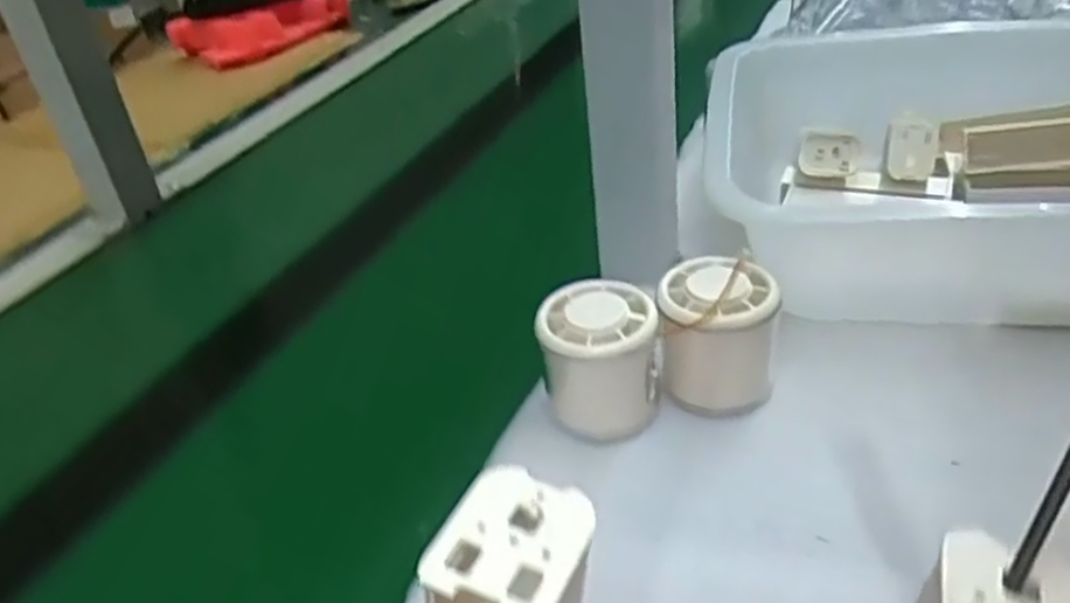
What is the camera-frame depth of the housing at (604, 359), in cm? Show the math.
Opposite edges: (596, 279), (596, 440)
Physical size across the line of sight ~ 8.0 cm
Size in pixels = 440 - 279 = 161 px
Focal length ~ 850 px
Distance from the camera = focal length * physical size / size in pixels = 850 * 8.0 / 161 = 42.2 cm
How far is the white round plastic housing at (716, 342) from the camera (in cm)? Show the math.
Opposite edges: (717, 256), (717, 416)
Physical size across the line of sight ~ 7.9 cm
Size in pixels = 416 - 256 = 160 px
Distance from the camera = focal length * physical size / size in pixels = 850 * 7.9 / 160 = 42.0 cm
